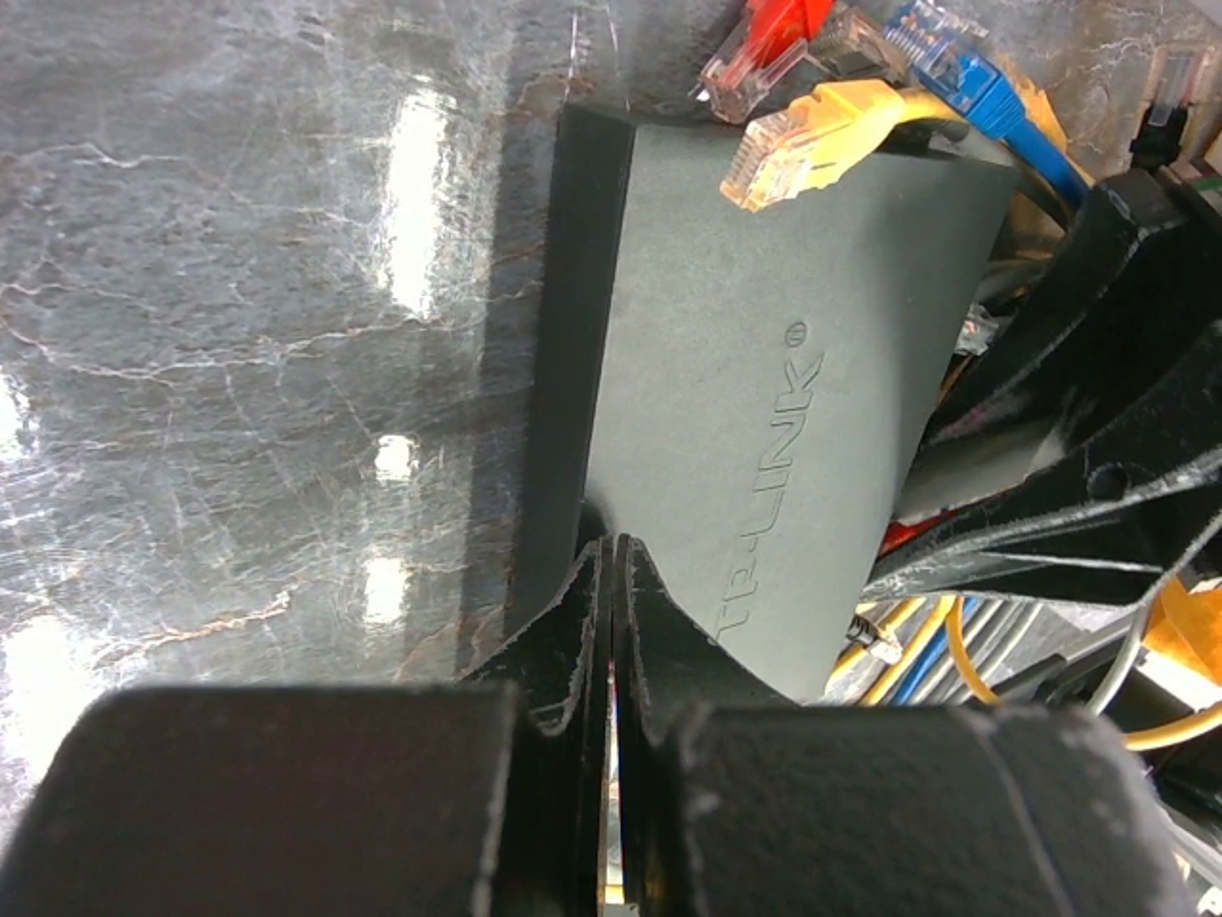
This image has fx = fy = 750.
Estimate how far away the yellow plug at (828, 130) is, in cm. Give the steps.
Physical size ≈ 1.4 cm
Edge pixels: (811, 94), (848, 169)
Apparent size = √((848 - 811)² + (169 - 94)²) = 84 px
Depth = focal length × physical size / apparent size = 750 × 1.4 / 84 = 12.5 cm
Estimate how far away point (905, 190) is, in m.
0.149
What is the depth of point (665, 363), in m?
0.138
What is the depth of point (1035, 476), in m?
0.184
